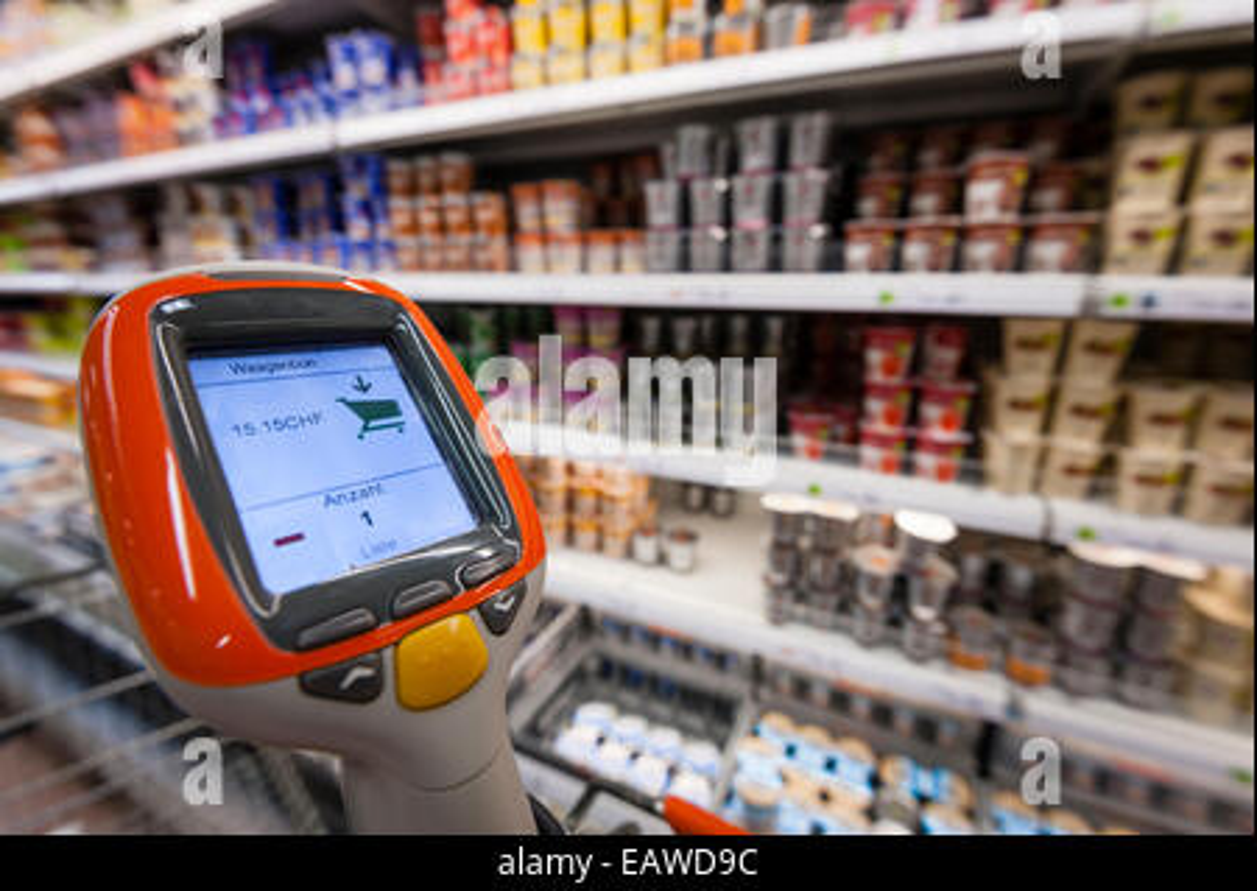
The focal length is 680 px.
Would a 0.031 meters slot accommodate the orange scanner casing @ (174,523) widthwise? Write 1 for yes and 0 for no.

0

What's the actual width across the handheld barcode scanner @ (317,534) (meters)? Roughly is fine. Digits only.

0.08

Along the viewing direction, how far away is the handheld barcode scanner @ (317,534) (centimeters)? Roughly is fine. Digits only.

14

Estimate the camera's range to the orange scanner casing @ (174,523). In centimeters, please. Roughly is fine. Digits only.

12

